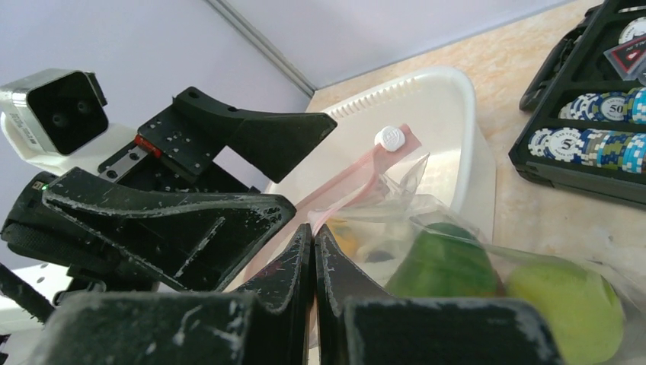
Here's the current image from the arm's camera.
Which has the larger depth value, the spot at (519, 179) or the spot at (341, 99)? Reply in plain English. Of the spot at (519, 179) and the spot at (341, 99), the camera is farther from the spot at (341, 99).
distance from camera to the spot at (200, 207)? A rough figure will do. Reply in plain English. The spot at (200, 207) lies at roughly 16 cm from the camera.
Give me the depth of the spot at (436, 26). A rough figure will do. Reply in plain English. The range from the camera to the spot at (436, 26) is 69 cm.
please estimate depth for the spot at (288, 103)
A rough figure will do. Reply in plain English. The range from the camera to the spot at (288, 103) is 102 cm.
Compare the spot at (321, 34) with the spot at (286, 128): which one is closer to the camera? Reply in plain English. Out of the spot at (321, 34) and the spot at (286, 128), closest to the camera is the spot at (286, 128).
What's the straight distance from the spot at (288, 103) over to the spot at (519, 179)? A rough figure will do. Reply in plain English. The spot at (288, 103) and the spot at (519, 179) are 74 cm apart.
